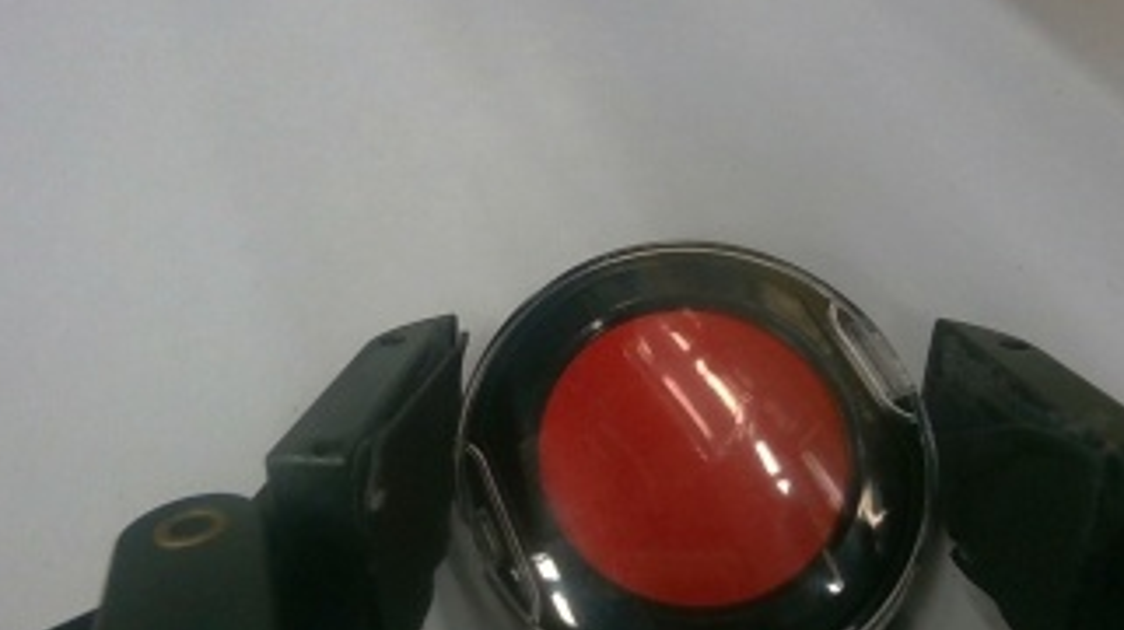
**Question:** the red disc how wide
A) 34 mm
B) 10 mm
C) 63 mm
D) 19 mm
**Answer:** A)

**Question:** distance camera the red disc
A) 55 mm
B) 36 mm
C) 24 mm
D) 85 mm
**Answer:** D)

